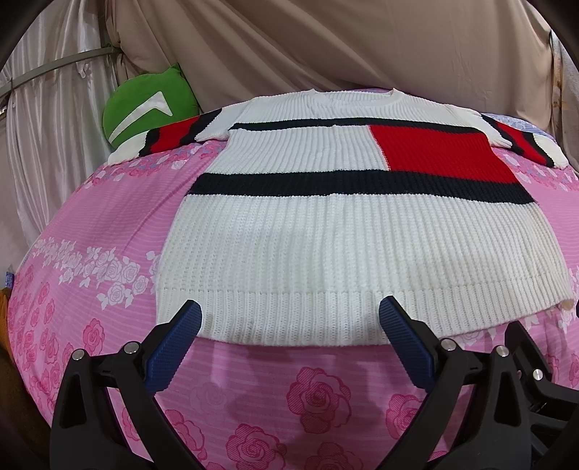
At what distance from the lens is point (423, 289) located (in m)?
0.133

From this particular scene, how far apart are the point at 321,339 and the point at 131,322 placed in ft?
0.556

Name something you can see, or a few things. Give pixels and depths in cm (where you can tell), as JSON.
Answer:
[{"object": "green cushion", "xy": [145, 105], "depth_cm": 52.9}, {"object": "white knit sweater", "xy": [326, 246], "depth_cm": 16.8}, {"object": "pink floral bed sheet", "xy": [91, 224]}]

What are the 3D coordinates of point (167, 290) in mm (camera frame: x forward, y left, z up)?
(163, 101, -44)

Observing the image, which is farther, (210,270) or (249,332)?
(210,270)

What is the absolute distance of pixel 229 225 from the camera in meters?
0.201

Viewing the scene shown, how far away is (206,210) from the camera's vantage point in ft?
0.723

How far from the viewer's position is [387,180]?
0.219 metres

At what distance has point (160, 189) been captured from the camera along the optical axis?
0.921 ft

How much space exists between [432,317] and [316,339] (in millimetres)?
79

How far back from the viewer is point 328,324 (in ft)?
0.430

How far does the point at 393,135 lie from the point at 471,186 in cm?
14.7

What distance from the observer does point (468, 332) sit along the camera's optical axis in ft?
0.351

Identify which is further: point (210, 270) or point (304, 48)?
point (304, 48)

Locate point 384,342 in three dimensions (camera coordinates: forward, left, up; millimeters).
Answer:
(119, -60, -65)

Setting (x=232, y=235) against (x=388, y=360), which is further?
(x=232, y=235)

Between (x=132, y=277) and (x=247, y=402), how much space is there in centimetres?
16.6

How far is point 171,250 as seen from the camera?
191mm
